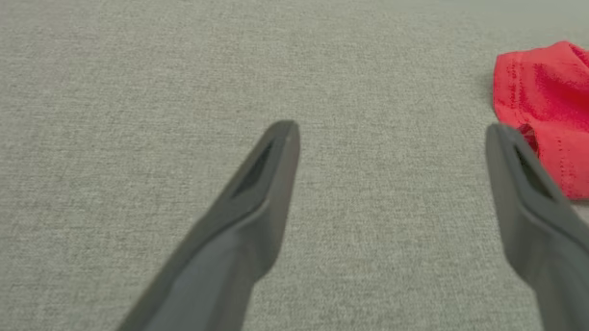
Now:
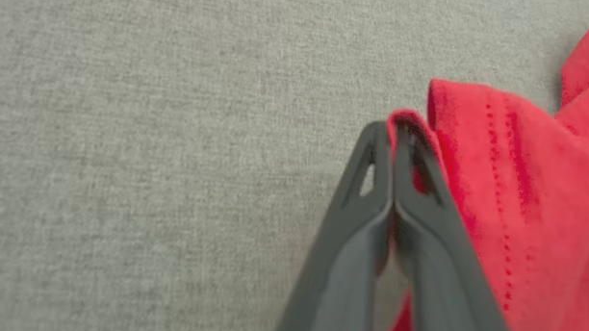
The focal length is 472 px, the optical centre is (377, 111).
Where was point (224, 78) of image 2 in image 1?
[239, 125]
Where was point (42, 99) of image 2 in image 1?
[125, 145]
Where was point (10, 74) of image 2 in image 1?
[107, 133]
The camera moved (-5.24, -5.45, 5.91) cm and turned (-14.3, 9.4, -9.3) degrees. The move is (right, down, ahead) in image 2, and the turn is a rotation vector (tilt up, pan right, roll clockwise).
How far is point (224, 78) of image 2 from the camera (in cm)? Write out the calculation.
Match in image 1: (239, 125)
Lens distortion: small
With the camera's turn undone = (239, 125) rotated by (14.3, -9.4, 9.3) degrees = (153, -29)
Parallax in y = -29 - 78 = -107 px
Pixels from centre = -29 - 111 = -140 px
Depth = (focal length * move down - pixels from centre * move ahead) / parallax = (472 * (-5.45) - (-140) * 5.91) / (-107) = (-2572.4 - (-827.4)) / (-107) = -1745 / (-107) = 16.3 cm
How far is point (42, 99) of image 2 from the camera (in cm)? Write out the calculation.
Match in image 1: (125, 145)
Lens distortion: too large to triangulate
Estimated depth: about 13.4 cm
